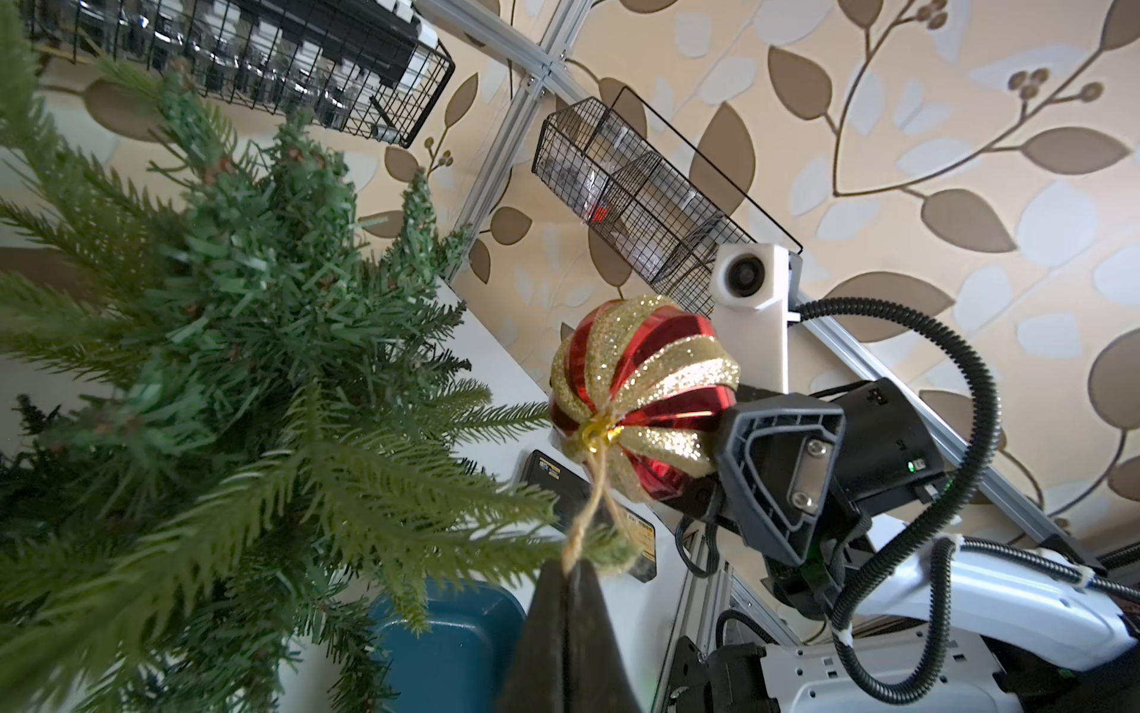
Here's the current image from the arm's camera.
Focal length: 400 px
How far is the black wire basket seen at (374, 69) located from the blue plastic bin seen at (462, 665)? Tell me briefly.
Best guess: 50.7 cm.
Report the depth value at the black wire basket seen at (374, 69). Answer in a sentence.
I'd say 29.7 cm.
